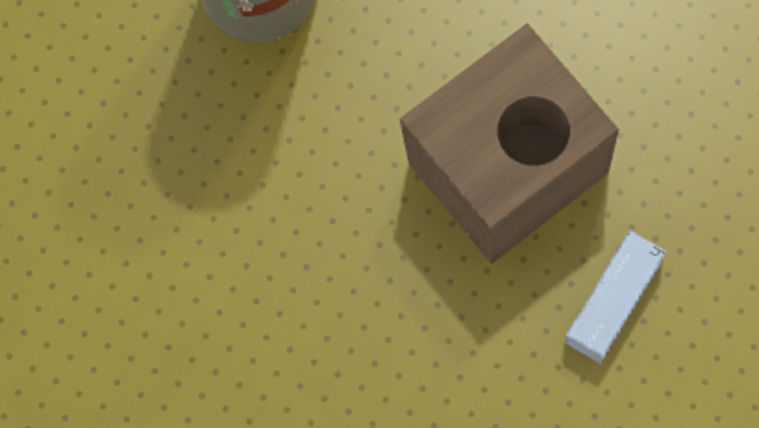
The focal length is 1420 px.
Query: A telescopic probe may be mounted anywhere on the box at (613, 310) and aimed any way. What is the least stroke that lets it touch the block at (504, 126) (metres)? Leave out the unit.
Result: 0.029
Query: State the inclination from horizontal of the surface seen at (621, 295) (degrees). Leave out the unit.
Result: 0
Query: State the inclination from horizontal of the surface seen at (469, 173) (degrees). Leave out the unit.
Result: 0
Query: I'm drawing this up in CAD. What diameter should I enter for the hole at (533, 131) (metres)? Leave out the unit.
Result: 0.030
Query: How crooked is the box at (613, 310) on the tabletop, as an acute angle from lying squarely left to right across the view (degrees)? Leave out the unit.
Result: 58
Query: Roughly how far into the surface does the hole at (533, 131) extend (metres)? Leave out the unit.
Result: 0.034
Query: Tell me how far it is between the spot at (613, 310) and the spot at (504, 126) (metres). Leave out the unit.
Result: 0.090
